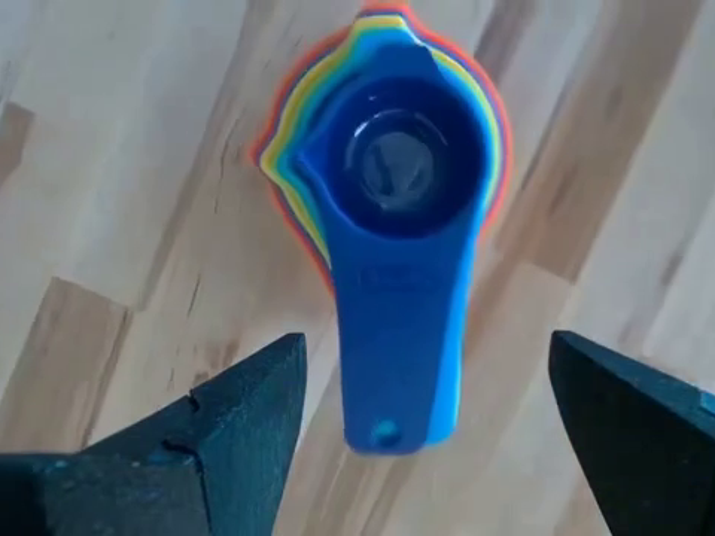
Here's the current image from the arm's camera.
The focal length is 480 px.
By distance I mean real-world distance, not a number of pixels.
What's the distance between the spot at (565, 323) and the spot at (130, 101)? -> 8.8in.
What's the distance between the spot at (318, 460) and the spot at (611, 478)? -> 6.7in.
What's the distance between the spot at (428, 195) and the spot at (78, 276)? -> 6.5in.
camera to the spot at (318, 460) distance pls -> 9.0in.
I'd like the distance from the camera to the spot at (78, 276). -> 8.8in.
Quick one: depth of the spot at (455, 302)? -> 6.0in.
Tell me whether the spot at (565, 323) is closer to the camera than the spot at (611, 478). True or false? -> False.
